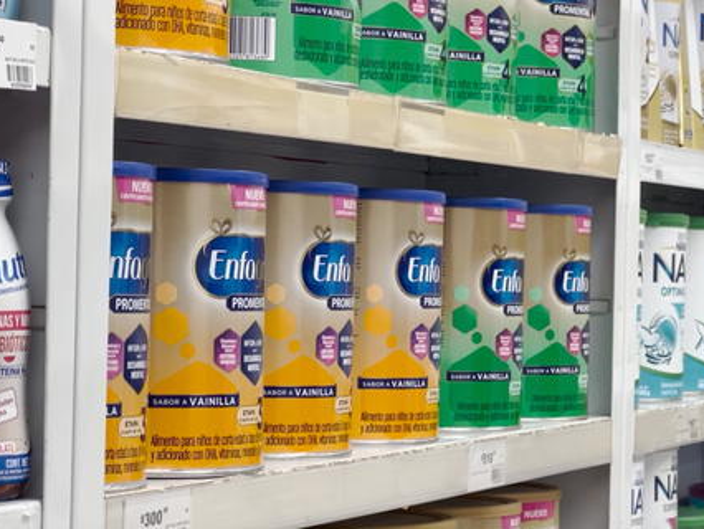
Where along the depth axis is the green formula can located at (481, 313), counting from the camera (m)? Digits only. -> 1.425
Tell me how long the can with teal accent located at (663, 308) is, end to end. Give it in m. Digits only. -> 0.175
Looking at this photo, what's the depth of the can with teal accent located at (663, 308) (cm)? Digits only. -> 172.1
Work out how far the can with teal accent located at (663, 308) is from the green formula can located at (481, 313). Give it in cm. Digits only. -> 35.1
